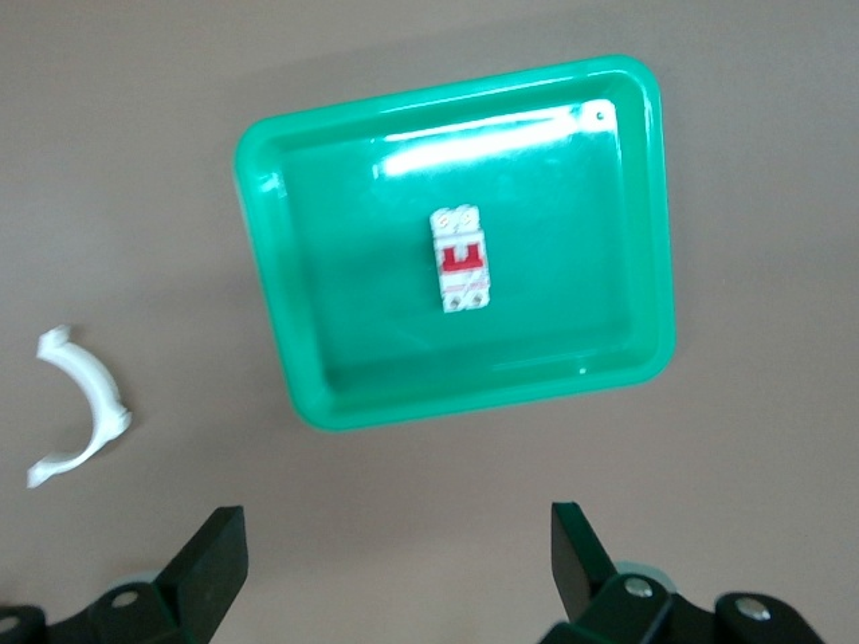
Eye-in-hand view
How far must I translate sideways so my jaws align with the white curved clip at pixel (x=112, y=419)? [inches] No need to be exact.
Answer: Close to 11 inches to the left.
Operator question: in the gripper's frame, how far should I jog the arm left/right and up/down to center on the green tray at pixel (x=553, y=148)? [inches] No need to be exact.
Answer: Shift 4 inches to the right and 7 inches up.
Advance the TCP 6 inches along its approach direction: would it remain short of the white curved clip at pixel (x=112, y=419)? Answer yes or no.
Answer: Yes
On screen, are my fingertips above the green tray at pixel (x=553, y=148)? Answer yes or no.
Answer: No.
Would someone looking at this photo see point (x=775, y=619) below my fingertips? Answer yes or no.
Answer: Yes.
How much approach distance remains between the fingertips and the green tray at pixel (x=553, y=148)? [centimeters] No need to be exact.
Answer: 28 centimeters more.
